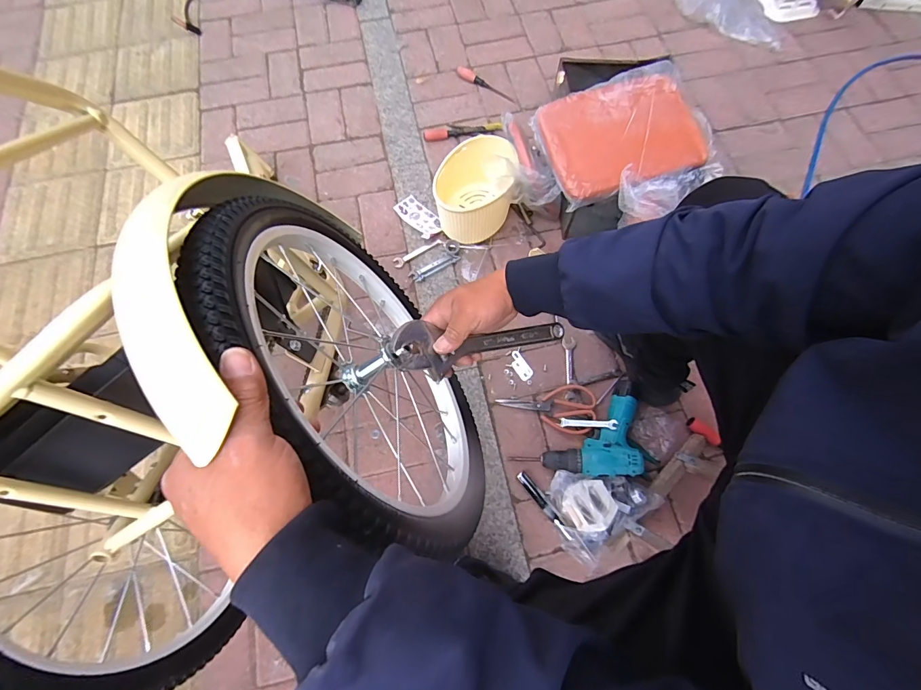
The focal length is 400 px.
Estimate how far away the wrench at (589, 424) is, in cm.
80.6
